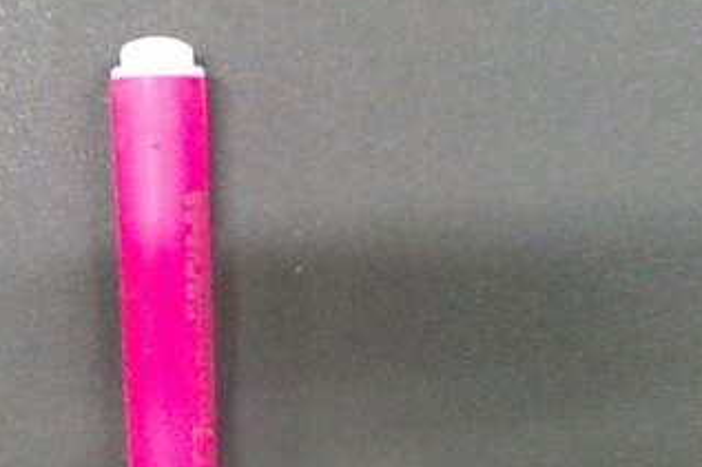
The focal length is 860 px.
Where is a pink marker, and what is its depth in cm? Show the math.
Location: (156, 85)
Edge pixels: (123, 331), (212, 327)
Size in pixels = sqrt((212 - 123)**2 + (331 - 327)**2) = 89 px
Physical size ~ 1.4 cm
Depth = focal length * physical size / size in pixels = 860 * 1.4 / 89 = 13.5 cm
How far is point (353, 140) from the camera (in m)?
0.147
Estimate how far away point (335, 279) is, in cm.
15.1
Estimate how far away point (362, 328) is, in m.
0.152
